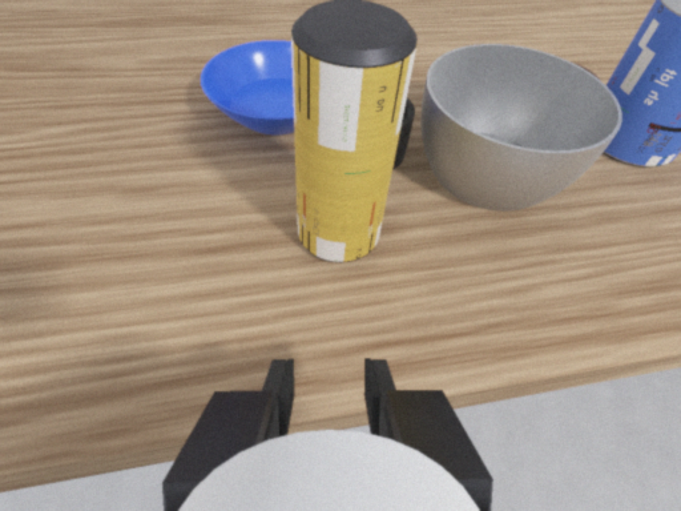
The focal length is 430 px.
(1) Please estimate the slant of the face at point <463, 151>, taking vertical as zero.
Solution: 4°.
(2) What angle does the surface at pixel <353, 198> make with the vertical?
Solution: 0°.
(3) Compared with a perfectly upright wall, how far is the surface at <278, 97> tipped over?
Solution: 90°.
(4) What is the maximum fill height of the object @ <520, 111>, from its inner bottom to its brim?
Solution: 6cm.
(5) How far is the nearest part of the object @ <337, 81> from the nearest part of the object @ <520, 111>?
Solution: 5cm.
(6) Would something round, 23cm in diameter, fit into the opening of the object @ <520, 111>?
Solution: No.
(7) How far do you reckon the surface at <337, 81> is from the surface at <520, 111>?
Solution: 23cm.
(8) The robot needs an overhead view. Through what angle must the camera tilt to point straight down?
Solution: 38°.
